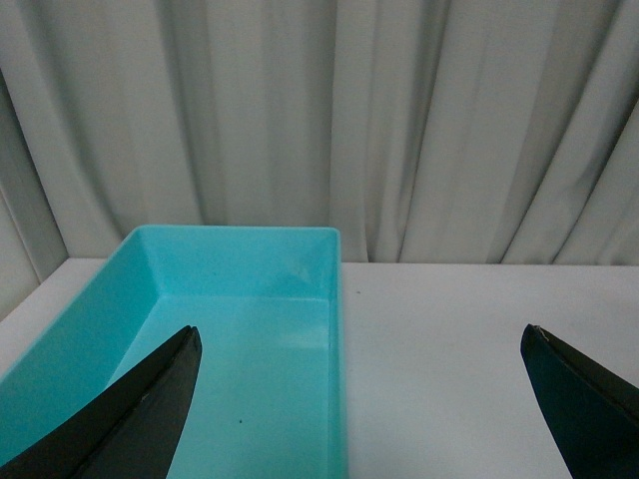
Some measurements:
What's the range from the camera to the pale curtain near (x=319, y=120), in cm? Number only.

46.2

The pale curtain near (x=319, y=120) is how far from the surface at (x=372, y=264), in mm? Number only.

229

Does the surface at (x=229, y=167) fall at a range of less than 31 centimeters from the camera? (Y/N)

N

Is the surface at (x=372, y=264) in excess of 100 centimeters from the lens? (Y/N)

N

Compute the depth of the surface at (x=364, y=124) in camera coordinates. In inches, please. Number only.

17.4

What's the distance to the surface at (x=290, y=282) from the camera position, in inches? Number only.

19.4

